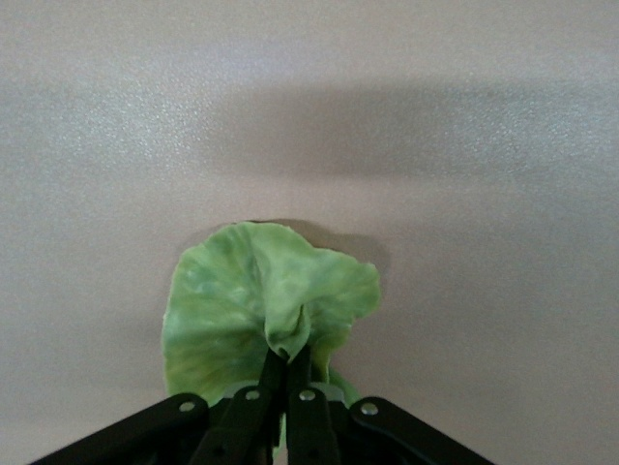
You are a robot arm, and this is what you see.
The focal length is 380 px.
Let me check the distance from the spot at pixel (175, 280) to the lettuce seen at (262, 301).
3.5 cm
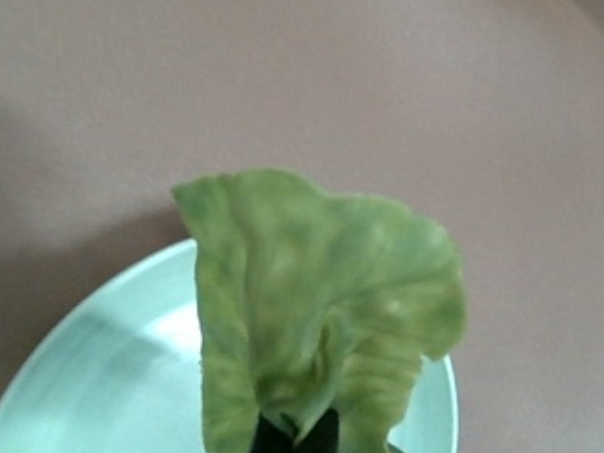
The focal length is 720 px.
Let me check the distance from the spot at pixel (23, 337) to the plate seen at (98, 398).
3.2 cm
